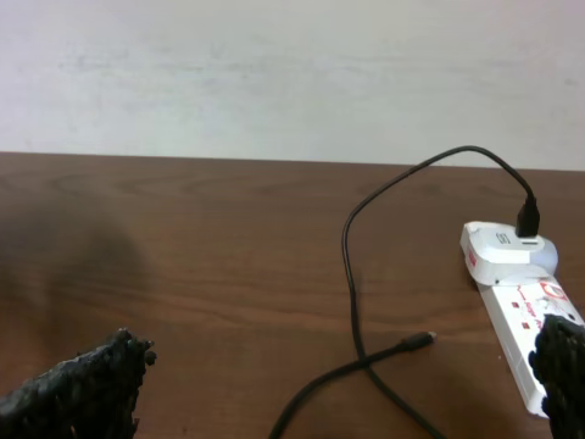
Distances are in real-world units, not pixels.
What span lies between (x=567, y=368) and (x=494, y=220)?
1.352 feet

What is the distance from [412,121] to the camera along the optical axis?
563 millimetres

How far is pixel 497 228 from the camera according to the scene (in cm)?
33.2

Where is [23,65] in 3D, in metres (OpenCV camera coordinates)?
(-0.393, -0.227, 0.611)

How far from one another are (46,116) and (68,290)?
15.51 inches

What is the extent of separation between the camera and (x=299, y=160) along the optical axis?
61.8 cm

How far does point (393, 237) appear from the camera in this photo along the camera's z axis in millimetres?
426

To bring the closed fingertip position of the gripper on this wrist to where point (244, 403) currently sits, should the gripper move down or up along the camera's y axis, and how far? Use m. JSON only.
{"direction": "down", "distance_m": 0.088}

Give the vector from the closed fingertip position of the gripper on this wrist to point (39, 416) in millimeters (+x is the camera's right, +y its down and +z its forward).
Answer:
(-49, -3, -28)

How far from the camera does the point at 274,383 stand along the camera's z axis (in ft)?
0.916

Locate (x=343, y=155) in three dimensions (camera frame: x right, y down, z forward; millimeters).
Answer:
(79, -99, 605)

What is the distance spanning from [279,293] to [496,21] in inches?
17.40

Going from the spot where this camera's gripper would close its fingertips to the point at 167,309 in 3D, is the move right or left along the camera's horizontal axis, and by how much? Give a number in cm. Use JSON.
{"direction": "left", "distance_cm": 11.5}

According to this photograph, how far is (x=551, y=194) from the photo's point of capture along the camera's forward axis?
0.491 meters

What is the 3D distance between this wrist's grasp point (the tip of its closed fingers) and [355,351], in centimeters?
21.7

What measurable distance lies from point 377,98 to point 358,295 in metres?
0.322

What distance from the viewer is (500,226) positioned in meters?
0.333

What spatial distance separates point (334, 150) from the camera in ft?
1.975

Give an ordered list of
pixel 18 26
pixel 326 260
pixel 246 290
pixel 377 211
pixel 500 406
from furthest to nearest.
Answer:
pixel 18 26 > pixel 377 211 > pixel 326 260 > pixel 246 290 > pixel 500 406

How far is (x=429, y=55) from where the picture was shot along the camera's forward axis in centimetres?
51.7

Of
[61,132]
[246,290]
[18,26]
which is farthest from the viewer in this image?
[61,132]

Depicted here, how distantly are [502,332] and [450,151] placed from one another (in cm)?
34.4

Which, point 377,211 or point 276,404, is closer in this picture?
point 276,404

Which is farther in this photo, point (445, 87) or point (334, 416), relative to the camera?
point (445, 87)

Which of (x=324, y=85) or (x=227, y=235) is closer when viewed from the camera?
(x=227, y=235)

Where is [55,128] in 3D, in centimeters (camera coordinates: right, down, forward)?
(-37.4, -14.4, 65.7)

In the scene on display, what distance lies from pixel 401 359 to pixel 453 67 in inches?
16.21
